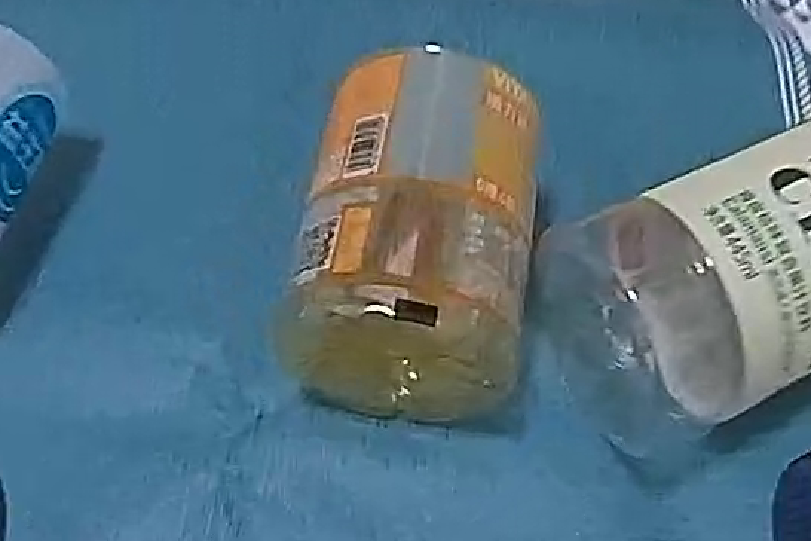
**If I flick the green-labelled cup seen at (768,287) sideways toward whichever left-or-right border of the image is closest, does it go right or left?**
right

**Tapping the green-labelled cup seen at (768,287) on its right side as the camera sees it: will that move the green-labelled cup seen at (768,287) away from the orange-labelled cup seen at (419,228)?**
no

